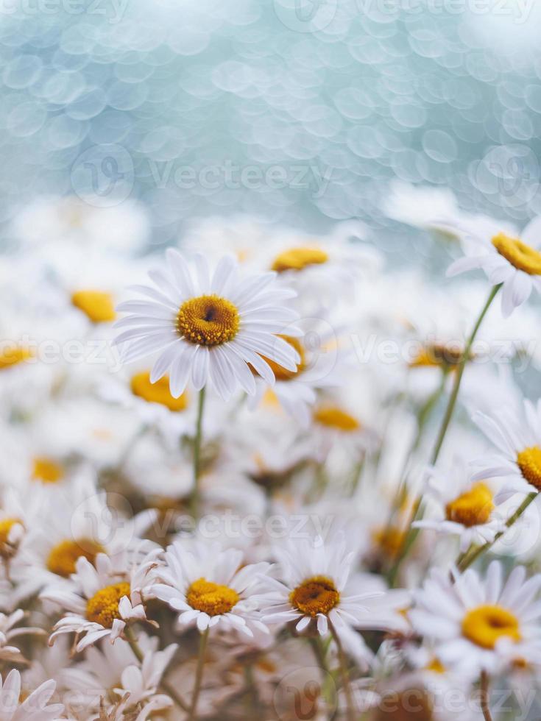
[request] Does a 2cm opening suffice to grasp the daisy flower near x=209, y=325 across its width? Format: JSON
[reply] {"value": false}
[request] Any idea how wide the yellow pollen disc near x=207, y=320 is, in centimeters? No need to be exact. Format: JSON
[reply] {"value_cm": 2}
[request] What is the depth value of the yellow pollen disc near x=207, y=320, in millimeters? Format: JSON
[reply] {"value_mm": 322}
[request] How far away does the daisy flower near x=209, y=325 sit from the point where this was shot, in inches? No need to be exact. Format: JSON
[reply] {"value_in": 13}
